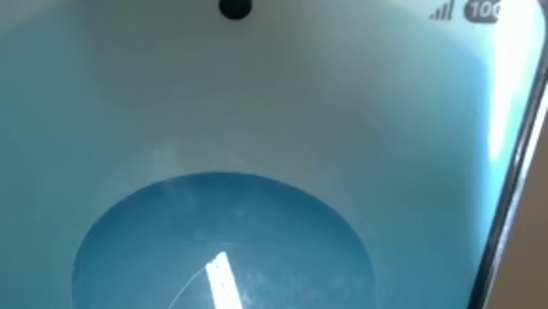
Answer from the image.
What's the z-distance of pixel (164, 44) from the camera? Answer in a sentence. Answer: Along the camera's viewing axis, pixel (164, 44) is 2.7 inches out.
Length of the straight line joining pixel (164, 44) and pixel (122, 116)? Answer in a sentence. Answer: From pixel (164, 44) to pixel (122, 116) it is 0.4 inches.
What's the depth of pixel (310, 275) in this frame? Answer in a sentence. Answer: Relative to the camera, pixel (310, 275) sits at a depth of 3.3 inches.
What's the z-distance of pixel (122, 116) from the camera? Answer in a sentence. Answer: The camera sees pixel (122, 116) at a depth of 2.9 inches.
